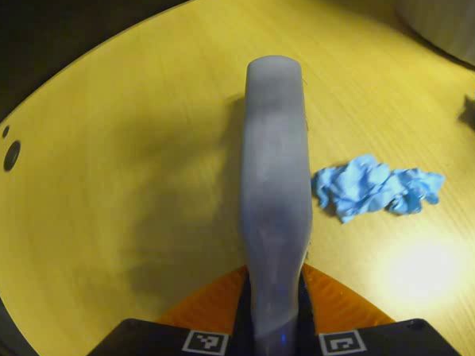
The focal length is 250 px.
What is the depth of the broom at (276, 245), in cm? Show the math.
True size ≈ 3.1 cm
Opposite edges: (244, 247), (307, 245)
Size in pixels = √((307 − 244)² + (247 − 245)²) = 63 px
Depth = focal length × true size / size in pixels = 250 × 3.1 / 63 = 12.3 cm
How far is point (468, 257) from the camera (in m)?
0.130
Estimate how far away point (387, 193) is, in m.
0.147
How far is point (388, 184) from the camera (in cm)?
14.8
